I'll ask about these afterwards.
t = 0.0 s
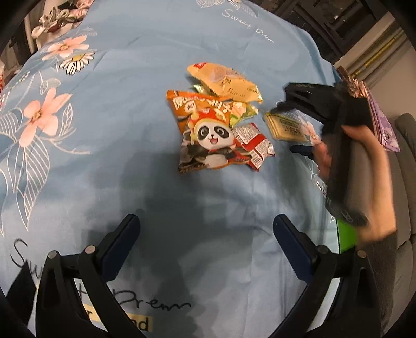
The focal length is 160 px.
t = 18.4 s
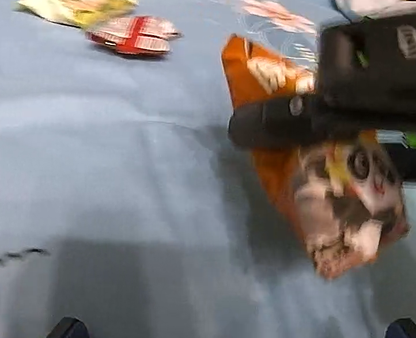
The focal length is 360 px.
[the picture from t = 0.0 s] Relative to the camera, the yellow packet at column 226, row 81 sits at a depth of 16.9 cm.
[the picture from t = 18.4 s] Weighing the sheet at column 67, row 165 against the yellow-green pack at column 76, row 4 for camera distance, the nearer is the sheet.
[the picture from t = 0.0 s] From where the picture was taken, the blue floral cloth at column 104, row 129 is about 12.9 cm away.
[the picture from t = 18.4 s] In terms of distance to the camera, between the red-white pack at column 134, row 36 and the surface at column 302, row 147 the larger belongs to the red-white pack at column 134, row 36.
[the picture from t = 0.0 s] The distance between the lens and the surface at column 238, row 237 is 14.2 cm.
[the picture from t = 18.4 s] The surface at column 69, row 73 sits 21.5 cm from the camera.
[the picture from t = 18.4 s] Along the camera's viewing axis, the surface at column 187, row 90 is 23.5 cm out.
